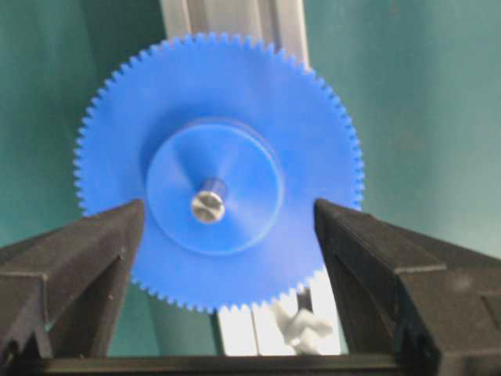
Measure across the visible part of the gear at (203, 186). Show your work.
Actual size ≈ 12.3 cm
Endpoints: (138, 284), (290, 58)
Size in pixels = √((290 - 138)² + (284 - 58)²) = 272 px
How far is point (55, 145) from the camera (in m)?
0.268
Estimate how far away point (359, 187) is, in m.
0.209
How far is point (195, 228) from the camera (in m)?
0.208
